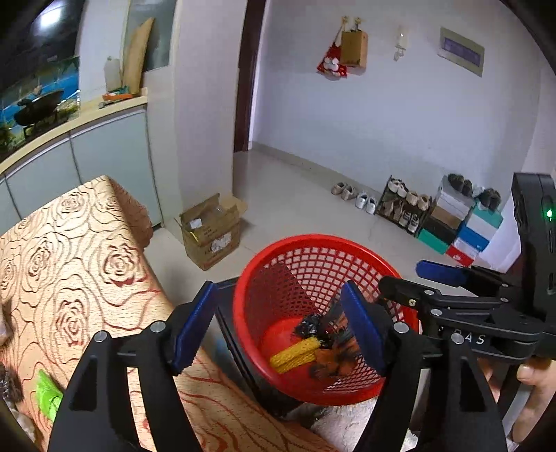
The span of the cardboard box from edge to edge is 37 centimeters.
When the shoe rack and the cardboard box are compared by distance to the camera, the closer is the cardboard box.
